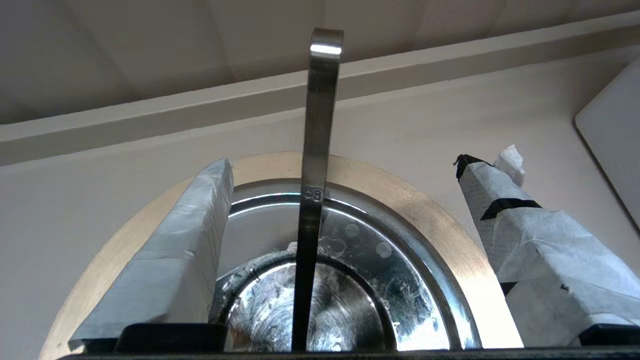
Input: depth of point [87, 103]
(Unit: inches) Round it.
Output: Around 10in.
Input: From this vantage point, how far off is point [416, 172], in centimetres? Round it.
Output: I'd say 25cm.
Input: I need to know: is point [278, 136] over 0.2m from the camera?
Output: Yes
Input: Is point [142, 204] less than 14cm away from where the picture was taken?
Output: No
